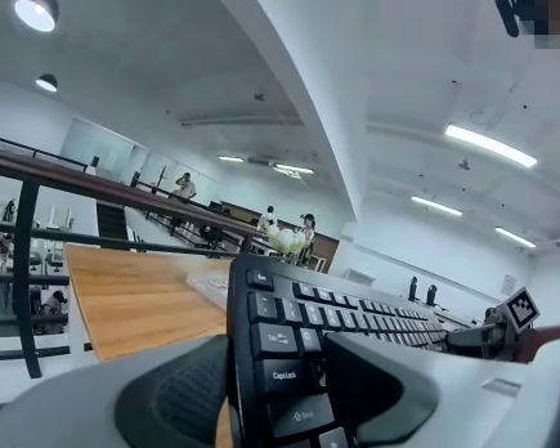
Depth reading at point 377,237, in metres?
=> 5.16 metres
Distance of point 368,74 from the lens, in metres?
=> 2.21 metres
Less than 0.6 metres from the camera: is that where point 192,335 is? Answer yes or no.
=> yes
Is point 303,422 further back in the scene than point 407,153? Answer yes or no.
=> no
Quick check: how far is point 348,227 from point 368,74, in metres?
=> 4.05 metres
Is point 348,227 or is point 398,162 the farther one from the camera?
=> point 348,227
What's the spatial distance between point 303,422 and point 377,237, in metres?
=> 5.79 metres
